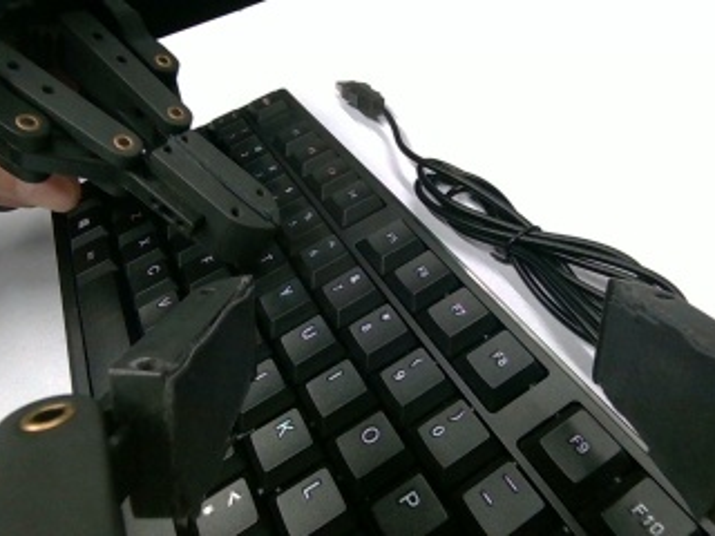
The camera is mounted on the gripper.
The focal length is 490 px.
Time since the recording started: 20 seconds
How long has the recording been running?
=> The recording has been running for 20 seconds.
Range to the surface at x=291, y=369? Answer in cm. Answer in JSON.
=> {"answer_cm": 14.5}
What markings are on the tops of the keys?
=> Pale letters, numbers and symbols
How much distance separates the camera from the USB plug near x=358, y=94? Answer in cm. Answer in JSON.
=> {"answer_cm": 25.6}
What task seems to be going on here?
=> Robot grippers seem to be working at or handling a computer keyboard.
Between the surface at x=606, y=369 and the surface at x=555, y=117, what's the distance? Answer in cm. Answer in JSON.
=> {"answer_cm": 17.5}
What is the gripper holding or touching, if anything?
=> Possibly the keyboard; contact isn't clear
